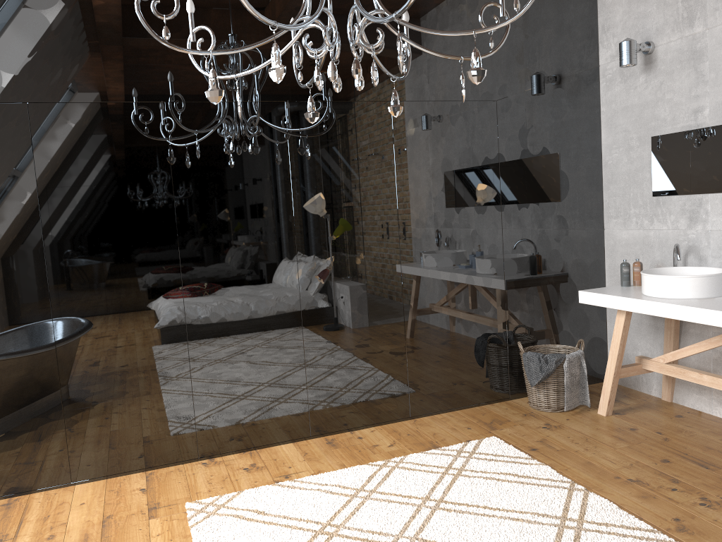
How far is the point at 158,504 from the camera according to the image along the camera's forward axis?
120 inches

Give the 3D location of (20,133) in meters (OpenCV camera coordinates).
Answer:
(-1.71, -0.69, 3.13)

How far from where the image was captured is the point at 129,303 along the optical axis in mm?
3366

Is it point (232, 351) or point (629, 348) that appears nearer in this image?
point (232, 351)

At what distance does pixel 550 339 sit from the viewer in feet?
14.2

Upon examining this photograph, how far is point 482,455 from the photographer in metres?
3.34

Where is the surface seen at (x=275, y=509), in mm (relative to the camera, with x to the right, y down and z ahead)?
(-395, 1098, 2884)

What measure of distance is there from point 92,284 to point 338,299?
54.1 inches

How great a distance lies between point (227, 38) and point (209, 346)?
172cm

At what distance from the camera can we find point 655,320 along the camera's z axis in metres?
4.07

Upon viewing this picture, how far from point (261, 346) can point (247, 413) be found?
1.31 feet

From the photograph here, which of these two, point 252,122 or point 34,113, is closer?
point 34,113

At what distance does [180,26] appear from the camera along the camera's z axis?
11.0ft

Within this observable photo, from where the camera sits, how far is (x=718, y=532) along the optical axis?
8.08 feet

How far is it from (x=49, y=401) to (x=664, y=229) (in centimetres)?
372

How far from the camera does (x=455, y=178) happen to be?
400 centimetres

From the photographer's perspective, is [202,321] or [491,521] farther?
[202,321]

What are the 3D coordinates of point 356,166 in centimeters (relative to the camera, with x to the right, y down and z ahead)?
(-3, -63, 376)

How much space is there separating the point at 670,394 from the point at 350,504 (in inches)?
91.3

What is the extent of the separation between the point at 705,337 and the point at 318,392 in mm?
2333

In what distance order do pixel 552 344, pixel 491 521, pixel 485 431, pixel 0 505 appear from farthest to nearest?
pixel 552 344 > pixel 485 431 > pixel 0 505 > pixel 491 521

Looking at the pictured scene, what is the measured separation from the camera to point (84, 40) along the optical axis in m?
3.21

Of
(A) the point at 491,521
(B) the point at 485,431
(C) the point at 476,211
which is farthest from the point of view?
(C) the point at 476,211
